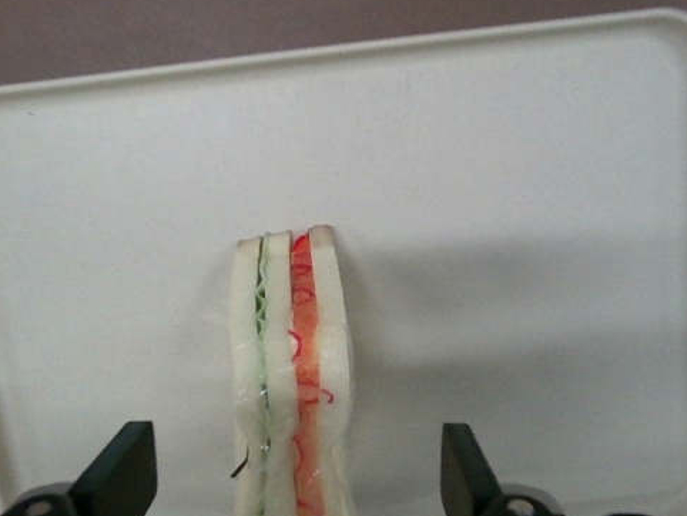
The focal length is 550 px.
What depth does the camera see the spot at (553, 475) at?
roughly 29.4 centimetres
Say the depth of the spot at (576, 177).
roughly 26.9 centimetres
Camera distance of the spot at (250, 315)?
roughly 23.0 centimetres
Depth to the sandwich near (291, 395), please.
roughly 21.1 centimetres
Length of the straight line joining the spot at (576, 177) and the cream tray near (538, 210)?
roughly 2.4 centimetres
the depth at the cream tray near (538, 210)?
roughly 27.1 centimetres
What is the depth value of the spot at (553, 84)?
roughly 26.2 centimetres
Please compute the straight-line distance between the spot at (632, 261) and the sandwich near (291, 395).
roughly 18.4 centimetres
